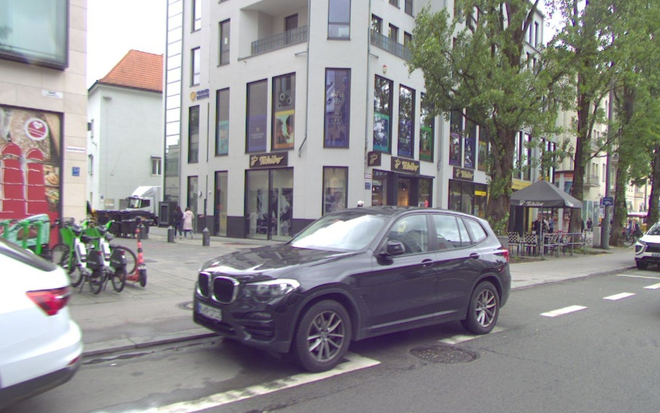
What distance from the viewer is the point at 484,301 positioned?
268 inches

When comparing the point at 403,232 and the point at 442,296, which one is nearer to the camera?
the point at 442,296

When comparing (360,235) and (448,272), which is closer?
(448,272)

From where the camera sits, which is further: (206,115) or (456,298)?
(206,115)

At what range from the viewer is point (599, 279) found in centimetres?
1332

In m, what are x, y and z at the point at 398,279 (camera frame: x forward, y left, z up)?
(5.63, -0.76, -0.79)

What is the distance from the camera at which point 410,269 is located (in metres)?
5.78

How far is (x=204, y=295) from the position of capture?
5397 millimetres

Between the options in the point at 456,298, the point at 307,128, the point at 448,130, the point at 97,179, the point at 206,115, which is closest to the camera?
the point at 456,298

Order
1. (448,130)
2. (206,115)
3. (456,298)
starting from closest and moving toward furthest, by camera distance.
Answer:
1. (456,298)
2. (448,130)
3. (206,115)

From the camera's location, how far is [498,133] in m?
17.9

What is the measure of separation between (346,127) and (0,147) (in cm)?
1377

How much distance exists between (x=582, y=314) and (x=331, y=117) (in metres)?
16.2

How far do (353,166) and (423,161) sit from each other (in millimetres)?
5942

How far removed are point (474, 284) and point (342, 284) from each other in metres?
2.22

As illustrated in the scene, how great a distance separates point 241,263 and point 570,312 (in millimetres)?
5998

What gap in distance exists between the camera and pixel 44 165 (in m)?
14.3

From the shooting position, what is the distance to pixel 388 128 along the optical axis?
24798mm

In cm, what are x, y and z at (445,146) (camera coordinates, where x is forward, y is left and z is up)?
(2851, -644, 321)

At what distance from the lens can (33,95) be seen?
13.9 m

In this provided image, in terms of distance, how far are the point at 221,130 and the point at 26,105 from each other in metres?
13.9

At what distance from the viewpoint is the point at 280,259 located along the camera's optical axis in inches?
201

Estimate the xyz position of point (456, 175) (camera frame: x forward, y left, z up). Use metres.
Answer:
(29.58, -7.38, 1.72)
